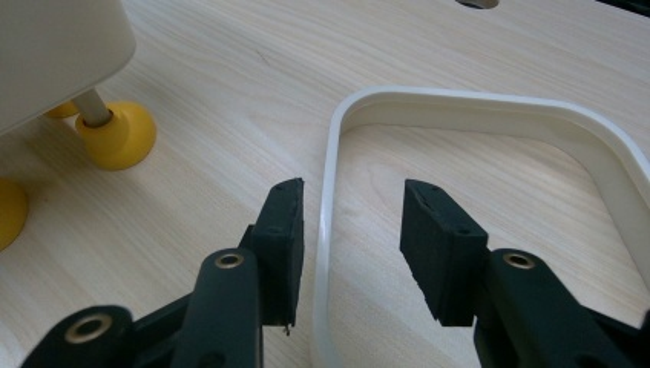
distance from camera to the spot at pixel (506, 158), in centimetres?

21.6 cm.

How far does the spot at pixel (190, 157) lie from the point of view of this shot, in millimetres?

204 mm.

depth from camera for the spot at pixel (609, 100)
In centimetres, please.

25.6 cm.

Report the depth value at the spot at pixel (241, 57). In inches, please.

10.4 in.

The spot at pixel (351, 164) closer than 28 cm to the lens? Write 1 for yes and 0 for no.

1

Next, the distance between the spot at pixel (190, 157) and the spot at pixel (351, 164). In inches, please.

3.9 in.

